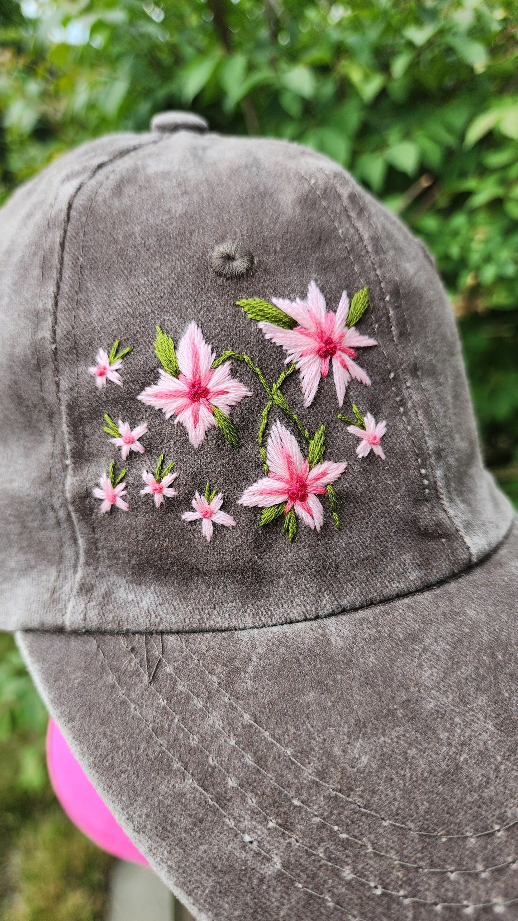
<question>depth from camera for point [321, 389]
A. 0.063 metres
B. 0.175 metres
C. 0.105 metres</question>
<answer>B</answer>
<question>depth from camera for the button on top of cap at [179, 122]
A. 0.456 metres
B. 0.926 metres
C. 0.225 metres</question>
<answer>C</answer>
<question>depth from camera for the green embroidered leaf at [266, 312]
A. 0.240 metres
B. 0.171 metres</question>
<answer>B</answer>
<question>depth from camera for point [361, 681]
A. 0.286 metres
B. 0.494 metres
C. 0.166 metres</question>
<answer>C</answer>
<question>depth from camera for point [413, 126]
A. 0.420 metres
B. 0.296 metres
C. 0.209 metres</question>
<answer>B</answer>
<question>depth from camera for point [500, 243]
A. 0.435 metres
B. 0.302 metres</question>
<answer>B</answer>
